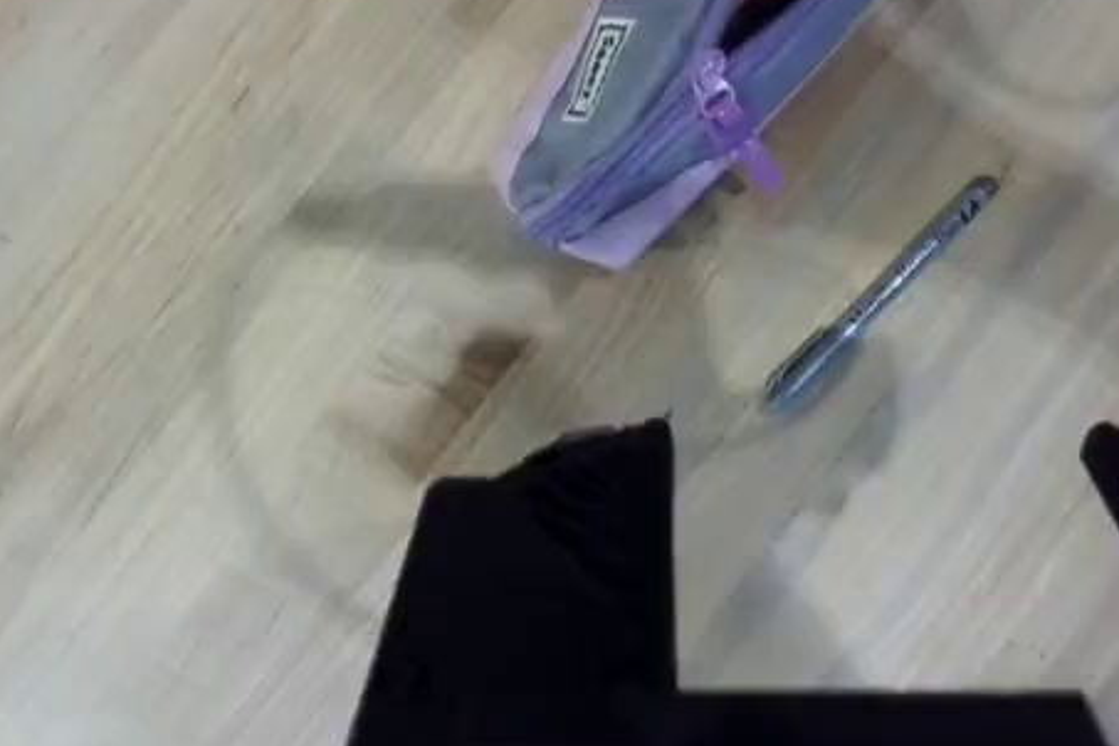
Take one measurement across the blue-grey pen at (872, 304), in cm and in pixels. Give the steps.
True size ≈ 14.3 cm
Endpoints: (769, 408), (996, 181)
Apparent size = √((996 - 769)² + (408 - 181)²) = 321 px
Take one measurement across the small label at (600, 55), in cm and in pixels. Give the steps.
True size ≈ 4.0 cm
Endpoints: (571, 123), (617, 19)
Apparent size = √((617 - 571)² + (123 - 19)²) = 114 px
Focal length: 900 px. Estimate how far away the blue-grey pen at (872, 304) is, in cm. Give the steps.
Distance = focal length × true size / apparent size = 900 × 14.3 / 321 = 40.1 cm
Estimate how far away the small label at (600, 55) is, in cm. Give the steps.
Distance = focal length × true size / apparent size = 900 × 4.0 / 114 = 31.6 cm
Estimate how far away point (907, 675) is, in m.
0.419
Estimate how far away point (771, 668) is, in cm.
40.7
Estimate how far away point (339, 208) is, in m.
0.360
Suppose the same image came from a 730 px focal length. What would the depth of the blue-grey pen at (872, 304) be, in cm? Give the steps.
Distance = focal length × true size / apparent size = 730 × 14.3 / 321 = 32.5 cm
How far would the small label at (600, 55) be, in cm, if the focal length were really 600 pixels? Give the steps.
Distance = focal length × true size / apparent size = 600 × 4.0 / 114 = 21.1 cm
